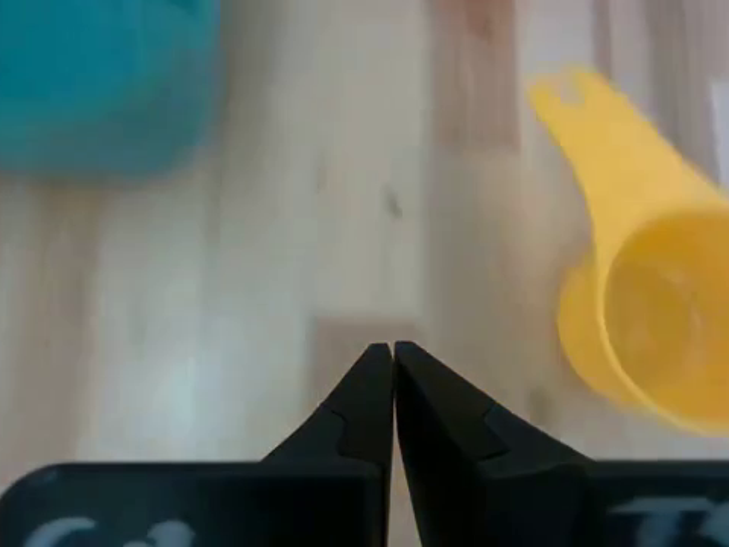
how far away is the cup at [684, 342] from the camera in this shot 201 mm
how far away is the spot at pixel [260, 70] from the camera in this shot 215 mm
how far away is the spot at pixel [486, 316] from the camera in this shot 202 mm
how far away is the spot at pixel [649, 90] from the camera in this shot 223 mm
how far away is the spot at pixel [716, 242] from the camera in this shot 182 mm
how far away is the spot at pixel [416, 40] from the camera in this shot 221 mm
